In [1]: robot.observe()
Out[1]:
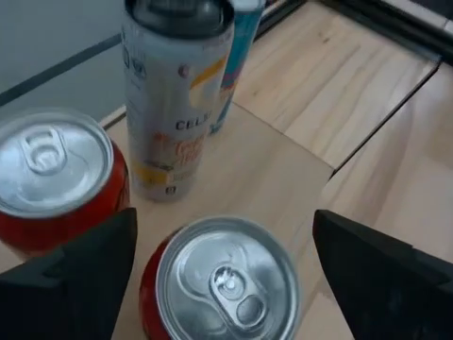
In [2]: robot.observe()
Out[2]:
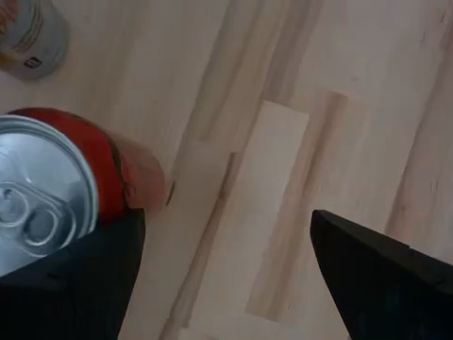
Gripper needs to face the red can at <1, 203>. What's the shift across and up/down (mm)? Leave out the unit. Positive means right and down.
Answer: [-71, -16]
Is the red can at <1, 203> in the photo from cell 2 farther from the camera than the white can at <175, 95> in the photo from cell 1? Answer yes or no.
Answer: no
